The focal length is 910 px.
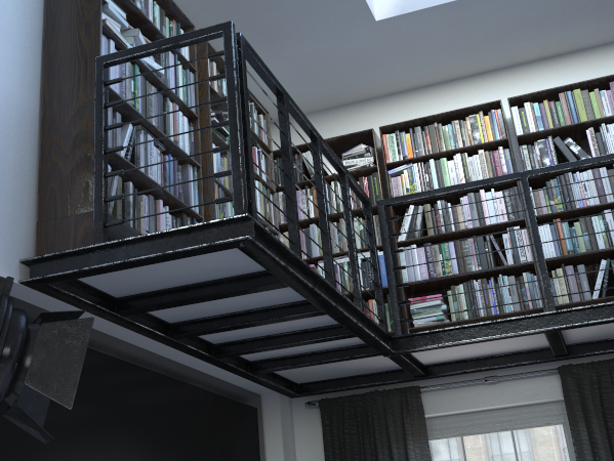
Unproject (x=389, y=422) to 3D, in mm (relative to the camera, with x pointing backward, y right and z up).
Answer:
(-5981, 519, -1216)

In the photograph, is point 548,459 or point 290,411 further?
point 290,411

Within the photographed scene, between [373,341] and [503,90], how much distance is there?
248cm

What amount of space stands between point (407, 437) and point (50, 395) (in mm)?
4204

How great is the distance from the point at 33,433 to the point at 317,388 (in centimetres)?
420

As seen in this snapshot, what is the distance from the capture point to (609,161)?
204 inches

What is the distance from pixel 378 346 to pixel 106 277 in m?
1.83

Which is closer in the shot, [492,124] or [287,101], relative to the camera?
[287,101]

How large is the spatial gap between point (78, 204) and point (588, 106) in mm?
3737

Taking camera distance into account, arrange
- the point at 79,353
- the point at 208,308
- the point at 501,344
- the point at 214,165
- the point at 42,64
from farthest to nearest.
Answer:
the point at 501,344 > the point at 214,165 > the point at 208,308 > the point at 42,64 > the point at 79,353

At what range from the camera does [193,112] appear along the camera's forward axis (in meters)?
4.70

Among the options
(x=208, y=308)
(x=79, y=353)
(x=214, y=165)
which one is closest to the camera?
(x=79, y=353)

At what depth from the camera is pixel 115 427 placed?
4214 mm

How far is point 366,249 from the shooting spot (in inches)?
243

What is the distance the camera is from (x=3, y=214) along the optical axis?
343 cm

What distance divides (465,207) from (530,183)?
0.46m

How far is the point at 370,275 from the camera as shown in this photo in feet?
20.1

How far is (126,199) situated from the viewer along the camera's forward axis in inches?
152

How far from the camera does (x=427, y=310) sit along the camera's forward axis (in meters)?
5.94

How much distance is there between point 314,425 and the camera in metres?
6.22

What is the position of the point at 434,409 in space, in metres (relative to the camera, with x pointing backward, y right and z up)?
(-6.01, 0.81, -1.14)

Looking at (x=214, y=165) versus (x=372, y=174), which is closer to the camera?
(x=214, y=165)

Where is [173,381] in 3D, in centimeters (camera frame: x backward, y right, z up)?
(-488, -71, -79)
